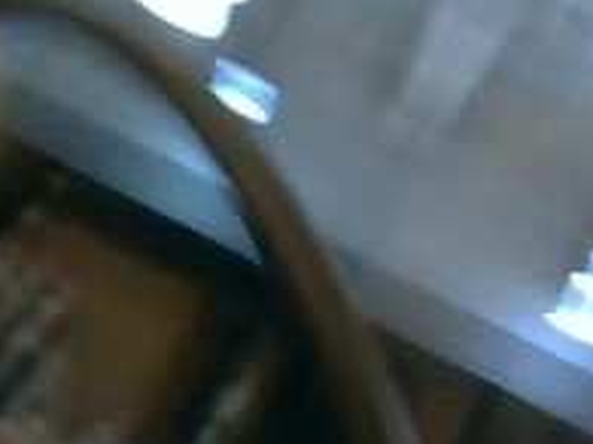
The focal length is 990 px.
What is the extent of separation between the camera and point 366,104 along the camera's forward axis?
1426 mm

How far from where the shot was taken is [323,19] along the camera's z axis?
1.38m

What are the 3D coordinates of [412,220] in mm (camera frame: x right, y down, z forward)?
(177, -2, 1486)

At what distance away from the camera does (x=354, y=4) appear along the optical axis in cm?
135.2

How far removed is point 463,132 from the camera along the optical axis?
1412 mm

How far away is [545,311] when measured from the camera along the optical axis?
1.49m

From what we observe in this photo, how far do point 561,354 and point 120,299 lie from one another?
818 millimetres

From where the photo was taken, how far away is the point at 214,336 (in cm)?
183.6

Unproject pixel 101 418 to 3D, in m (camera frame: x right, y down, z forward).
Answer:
(-0.340, 0.352, 1.826)

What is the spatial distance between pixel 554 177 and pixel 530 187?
0.130ft

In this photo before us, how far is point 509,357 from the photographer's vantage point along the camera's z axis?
146.6 centimetres

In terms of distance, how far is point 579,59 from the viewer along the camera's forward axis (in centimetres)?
127.5

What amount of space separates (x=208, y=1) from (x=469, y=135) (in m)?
0.40

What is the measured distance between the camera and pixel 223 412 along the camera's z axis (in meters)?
1.81

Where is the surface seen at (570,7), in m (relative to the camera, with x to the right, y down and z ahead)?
(0.347, -0.272, 1.229)
